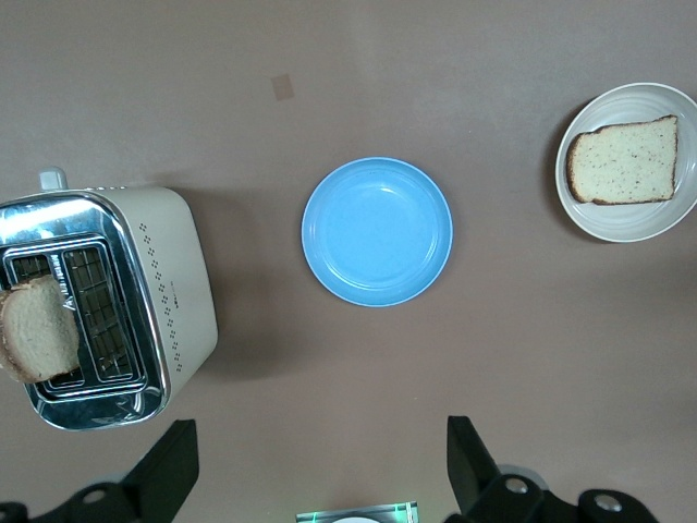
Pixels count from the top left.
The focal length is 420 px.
<question>How far is the bread slice @ (x=618, y=163) located from the toaster @ (x=120, y=247)? Measure in mm. Leave out the unit.</question>
<answer>594</answer>
<question>For the bread slice @ (x=618, y=163), is its width over 260 millimetres? Answer yes or no.</question>
<answer>no</answer>
